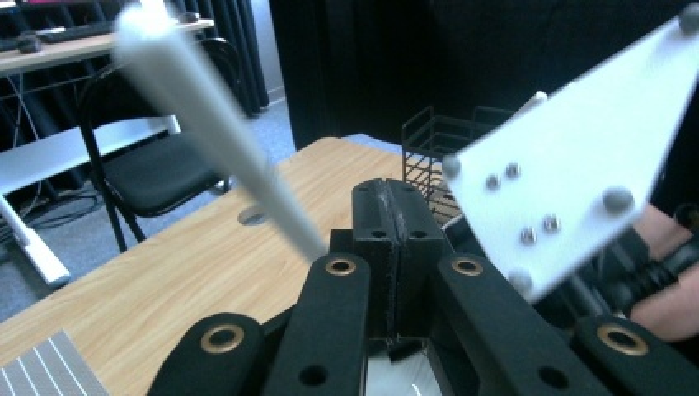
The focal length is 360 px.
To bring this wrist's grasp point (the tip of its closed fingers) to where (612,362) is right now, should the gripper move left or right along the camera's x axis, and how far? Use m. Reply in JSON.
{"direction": "right", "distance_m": 0.027}

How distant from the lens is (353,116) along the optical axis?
1.670 m

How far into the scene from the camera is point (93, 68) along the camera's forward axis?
167.0cm

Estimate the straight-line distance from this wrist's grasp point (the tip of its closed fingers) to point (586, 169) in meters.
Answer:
0.069

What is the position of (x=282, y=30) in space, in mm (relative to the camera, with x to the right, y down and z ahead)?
(-245, -627, 1331)

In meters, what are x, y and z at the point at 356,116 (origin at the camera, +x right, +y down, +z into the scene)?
(0.041, -0.383, 1.678)

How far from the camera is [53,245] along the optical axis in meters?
1.501

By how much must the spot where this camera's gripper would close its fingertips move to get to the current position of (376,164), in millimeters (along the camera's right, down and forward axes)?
(36, -63, 479)

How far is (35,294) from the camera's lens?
4.137 ft

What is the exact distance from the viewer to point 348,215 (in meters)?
0.484

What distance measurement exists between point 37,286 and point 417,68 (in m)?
1.632

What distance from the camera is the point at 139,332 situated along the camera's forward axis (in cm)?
35.1

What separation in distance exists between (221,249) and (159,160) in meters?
0.775

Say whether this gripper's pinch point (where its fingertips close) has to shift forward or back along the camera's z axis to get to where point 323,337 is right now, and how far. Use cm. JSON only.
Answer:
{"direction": "back", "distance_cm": 5.8}

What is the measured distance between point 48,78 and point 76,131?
0.936 feet

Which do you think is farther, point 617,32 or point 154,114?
point 617,32

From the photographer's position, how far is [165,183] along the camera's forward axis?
961 mm

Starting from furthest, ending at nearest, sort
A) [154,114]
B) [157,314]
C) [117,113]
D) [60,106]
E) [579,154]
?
[60,106]
[154,114]
[117,113]
[157,314]
[579,154]

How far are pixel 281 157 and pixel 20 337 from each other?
1.633 metres

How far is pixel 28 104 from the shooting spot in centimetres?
152.7

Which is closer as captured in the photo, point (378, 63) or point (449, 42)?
point (449, 42)

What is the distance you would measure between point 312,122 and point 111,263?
47.73 inches

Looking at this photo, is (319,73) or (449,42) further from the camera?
(319,73)

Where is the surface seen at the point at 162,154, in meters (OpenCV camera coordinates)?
(-0.580, -0.137, 1.110)

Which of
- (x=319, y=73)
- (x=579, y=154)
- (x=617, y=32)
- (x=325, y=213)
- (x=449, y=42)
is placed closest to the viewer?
(x=579, y=154)

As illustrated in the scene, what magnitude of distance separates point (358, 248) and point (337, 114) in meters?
1.561

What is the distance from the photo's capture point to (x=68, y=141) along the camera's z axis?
149.6 centimetres
